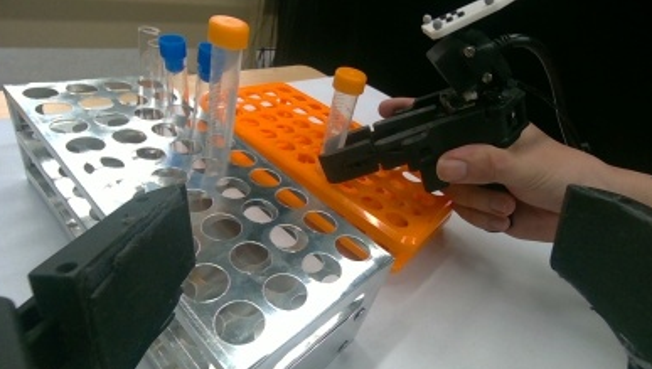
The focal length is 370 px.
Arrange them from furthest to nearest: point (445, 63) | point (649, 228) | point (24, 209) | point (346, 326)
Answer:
point (24, 209) > point (445, 63) > point (346, 326) > point (649, 228)

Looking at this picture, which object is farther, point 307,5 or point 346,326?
point 307,5

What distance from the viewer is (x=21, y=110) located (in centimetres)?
22.2

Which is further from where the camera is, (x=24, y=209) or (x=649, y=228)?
(x=24, y=209)

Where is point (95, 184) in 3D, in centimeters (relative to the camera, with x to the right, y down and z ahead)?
(-11.3, 0.0, 18.1)

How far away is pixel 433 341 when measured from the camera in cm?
24.1

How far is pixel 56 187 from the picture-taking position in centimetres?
21.6

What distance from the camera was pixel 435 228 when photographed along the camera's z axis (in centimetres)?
27.2

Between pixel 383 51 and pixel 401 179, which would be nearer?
pixel 401 179

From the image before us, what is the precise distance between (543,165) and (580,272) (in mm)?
172

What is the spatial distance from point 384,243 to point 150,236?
0.651 ft

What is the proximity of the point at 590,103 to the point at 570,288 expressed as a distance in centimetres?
79.9

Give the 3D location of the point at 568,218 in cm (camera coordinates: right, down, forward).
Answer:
(5.7, 0.8, 8.5)

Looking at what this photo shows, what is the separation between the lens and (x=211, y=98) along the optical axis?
0.22 meters

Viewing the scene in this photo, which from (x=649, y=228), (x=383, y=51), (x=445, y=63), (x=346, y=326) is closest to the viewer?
(x=649, y=228)

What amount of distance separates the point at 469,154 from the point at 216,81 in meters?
0.16

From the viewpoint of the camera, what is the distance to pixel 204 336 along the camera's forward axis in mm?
130

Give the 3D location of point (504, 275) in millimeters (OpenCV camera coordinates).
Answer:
(157, 80, 315)

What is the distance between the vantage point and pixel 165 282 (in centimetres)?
7.6

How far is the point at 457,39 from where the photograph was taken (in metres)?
0.22

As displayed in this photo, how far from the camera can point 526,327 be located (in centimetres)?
27.0

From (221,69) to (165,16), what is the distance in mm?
1556
